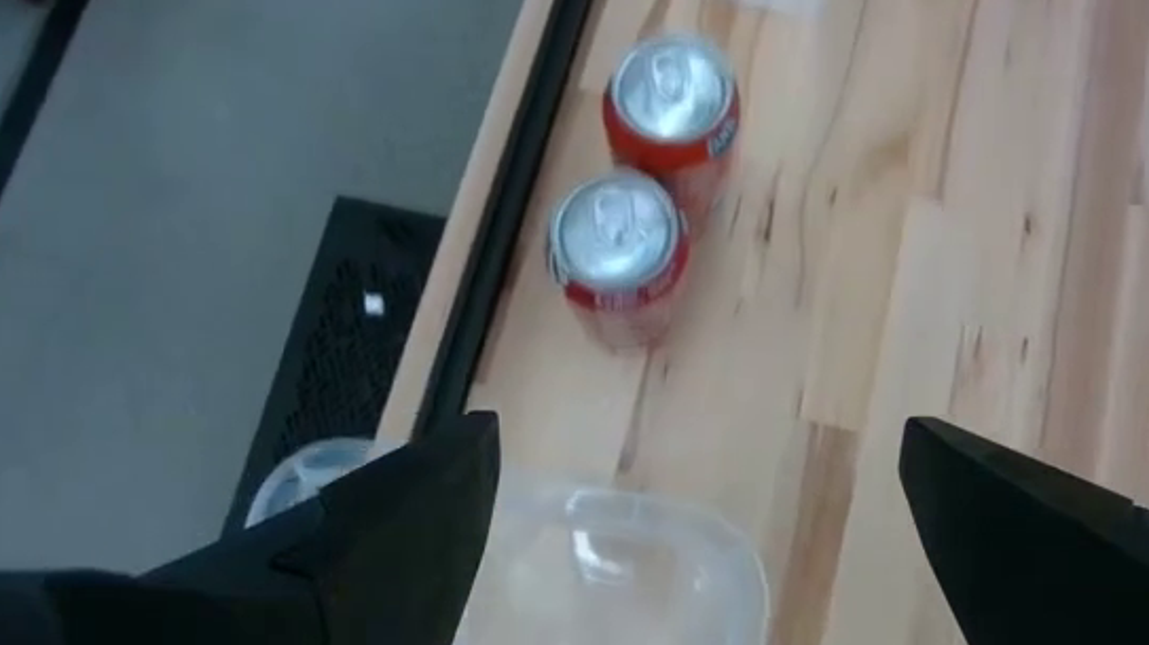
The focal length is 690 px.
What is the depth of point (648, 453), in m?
0.392
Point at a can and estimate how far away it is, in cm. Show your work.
Position in the image: (671, 96)
Edges: (604, 116), (733, 143)
Size in pixels = sqrt((733 - 604)^2 + (143 - 116)^2) = 132 px
Physical size: about 6.0 cm
Distance = focal length * physical size / size in pixels = 690 * 6.0 / 132 = 31.4 cm
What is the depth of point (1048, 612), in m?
0.074
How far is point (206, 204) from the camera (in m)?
1.329
